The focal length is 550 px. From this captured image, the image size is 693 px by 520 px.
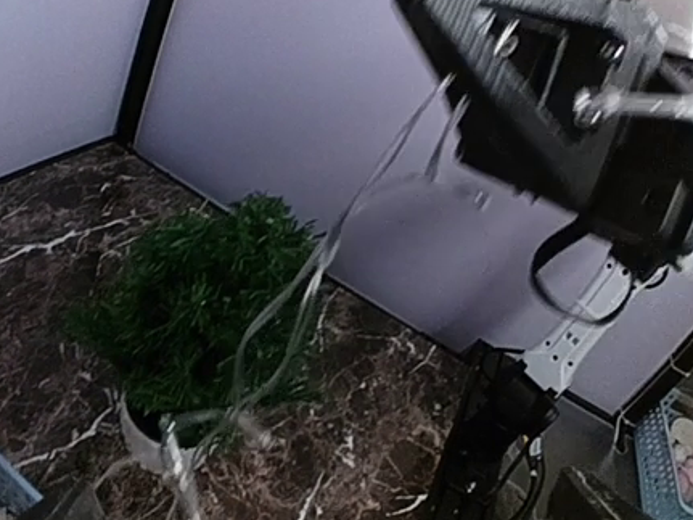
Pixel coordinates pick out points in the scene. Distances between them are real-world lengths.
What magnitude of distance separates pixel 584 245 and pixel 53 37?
32.41 inches

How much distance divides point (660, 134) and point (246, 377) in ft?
0.942

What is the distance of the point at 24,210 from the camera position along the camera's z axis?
2.176 ft

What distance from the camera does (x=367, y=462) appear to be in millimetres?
598

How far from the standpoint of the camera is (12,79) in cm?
63.5

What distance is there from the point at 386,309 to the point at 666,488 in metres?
0.534

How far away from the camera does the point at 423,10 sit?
11.4 centimetres

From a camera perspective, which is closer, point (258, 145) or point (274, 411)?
point (274, 411)

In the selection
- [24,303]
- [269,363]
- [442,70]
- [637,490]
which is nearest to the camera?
[442,70]

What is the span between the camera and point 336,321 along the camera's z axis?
77.1cm

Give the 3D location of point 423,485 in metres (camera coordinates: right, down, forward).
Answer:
(0.091, 0.261, 0.602)

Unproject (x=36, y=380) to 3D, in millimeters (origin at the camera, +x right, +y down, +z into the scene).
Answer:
(-313, 128, 491)

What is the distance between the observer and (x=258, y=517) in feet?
1.607

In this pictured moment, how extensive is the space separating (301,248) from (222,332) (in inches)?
3.13

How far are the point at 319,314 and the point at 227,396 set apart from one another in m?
0.410

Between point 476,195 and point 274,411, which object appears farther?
point 476,195

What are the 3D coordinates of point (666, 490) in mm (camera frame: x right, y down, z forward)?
(459, 333, 655)

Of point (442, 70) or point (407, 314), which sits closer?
point (442, 70)

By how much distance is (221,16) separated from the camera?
0.809m

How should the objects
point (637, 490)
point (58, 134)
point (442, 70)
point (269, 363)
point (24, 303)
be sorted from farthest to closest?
point (58, 134)
point (637, 490)
point (24, 303)
point (269, 363)
point (442, 70)

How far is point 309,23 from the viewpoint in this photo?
76.5cm

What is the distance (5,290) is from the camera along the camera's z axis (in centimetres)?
55.3

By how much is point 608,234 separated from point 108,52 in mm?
858
